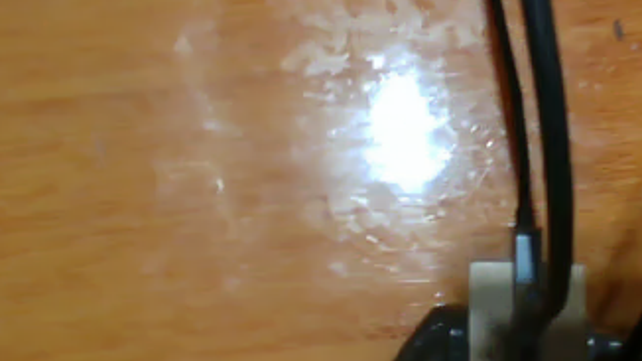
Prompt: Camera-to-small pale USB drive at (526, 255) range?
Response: 0.287 meters

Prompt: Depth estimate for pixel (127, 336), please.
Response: 0.332 meters

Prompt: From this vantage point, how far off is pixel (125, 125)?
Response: 0.336 meters

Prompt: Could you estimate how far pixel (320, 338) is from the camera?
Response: 0.324 meters

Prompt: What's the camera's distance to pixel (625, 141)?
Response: 0.313 meters

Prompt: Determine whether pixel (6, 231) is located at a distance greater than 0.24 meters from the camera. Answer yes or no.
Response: yes

